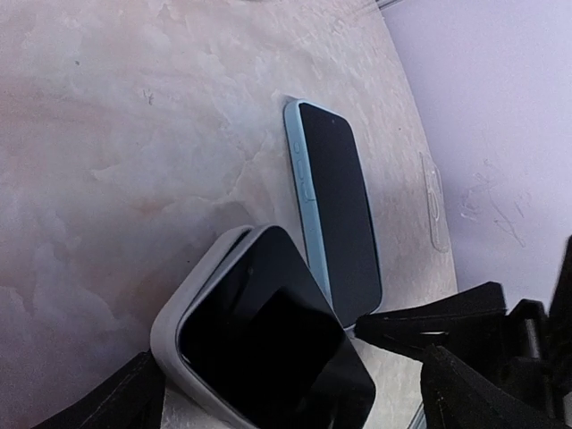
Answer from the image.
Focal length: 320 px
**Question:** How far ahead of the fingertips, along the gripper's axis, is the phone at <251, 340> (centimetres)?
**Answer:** Close to 1.8 centimetres.

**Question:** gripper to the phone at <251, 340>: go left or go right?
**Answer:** I'm going with left.

